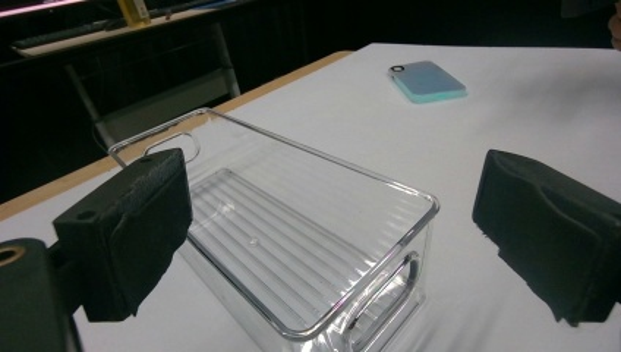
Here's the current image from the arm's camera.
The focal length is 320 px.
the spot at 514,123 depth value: 35 cm.
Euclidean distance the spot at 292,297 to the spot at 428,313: 8 cm.
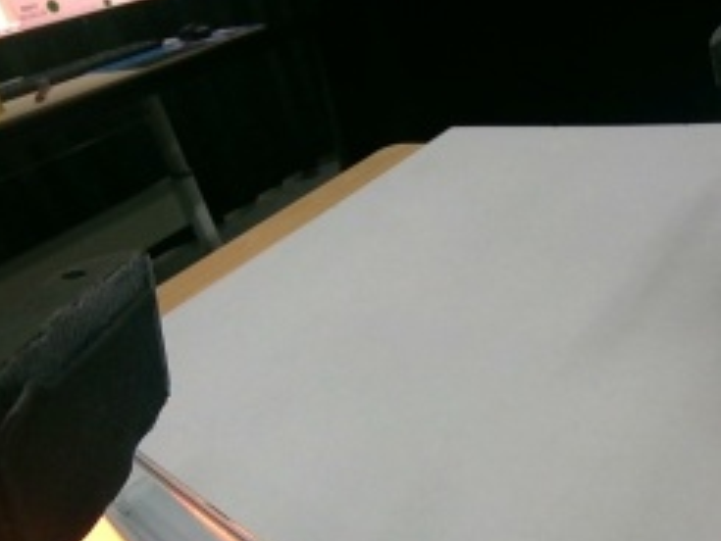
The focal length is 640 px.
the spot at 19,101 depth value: 130 cm.
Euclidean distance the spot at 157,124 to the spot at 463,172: 133 cm.
